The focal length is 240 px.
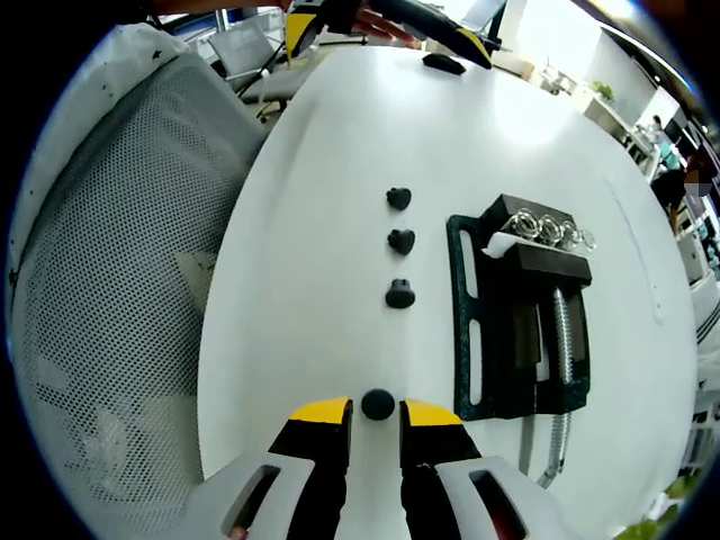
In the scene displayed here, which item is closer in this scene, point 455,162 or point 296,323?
point 296,323

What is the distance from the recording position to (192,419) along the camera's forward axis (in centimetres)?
13.3

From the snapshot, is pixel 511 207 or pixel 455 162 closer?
pixel 511 207

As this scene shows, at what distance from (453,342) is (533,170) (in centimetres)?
24.3

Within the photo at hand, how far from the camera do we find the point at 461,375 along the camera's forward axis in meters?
0.137

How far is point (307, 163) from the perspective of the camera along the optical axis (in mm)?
197

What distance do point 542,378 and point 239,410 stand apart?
0.658 feet

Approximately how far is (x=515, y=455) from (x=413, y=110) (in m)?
0.374

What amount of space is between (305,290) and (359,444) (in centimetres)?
10.6

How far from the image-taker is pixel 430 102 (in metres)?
0.254

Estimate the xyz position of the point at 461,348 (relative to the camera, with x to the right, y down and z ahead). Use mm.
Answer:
(58, 38, 143)

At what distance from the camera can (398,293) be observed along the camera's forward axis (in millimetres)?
144

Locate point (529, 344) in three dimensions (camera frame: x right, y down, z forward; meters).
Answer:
(0.099, 0.035, 0.124)

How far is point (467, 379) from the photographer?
13.6 centimetres

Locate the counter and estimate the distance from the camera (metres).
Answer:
(293, 281), 0.158 metres

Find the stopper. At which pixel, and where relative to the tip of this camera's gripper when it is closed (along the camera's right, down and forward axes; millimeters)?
[379, 402], offset (0, 1, -3)

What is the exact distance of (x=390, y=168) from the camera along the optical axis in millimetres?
198

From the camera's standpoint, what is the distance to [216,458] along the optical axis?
112 millimetres

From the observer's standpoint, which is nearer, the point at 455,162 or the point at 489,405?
the point at 489,405
